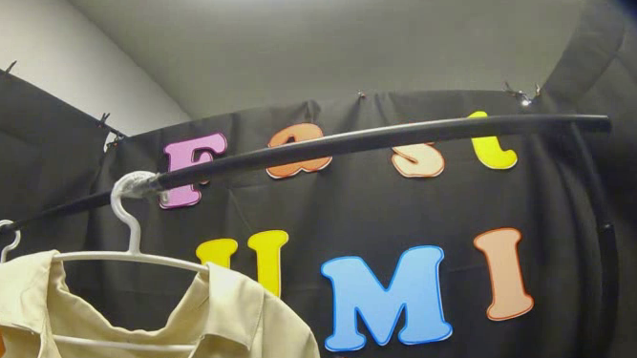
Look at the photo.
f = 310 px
Of pixel column 208, row 90 and pixel column 426, row 331, the one sitting further away is pixel column 208, row 90.
